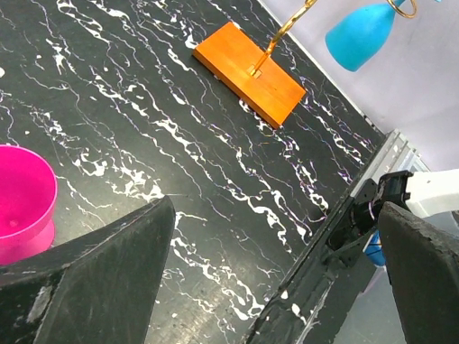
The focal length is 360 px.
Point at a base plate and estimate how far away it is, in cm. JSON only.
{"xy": [229, 54], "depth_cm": 67.5}
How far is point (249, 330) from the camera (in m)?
0.515
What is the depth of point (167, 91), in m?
0.600
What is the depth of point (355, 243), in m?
0.633
